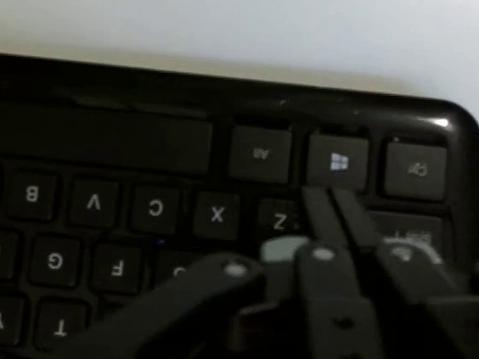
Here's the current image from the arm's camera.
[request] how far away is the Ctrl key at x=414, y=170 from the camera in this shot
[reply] 7.4 in
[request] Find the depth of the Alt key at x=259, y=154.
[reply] 7.5 in
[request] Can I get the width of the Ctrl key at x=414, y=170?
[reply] 0.7 in
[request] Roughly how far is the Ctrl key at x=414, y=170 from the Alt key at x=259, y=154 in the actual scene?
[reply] 1.9 in
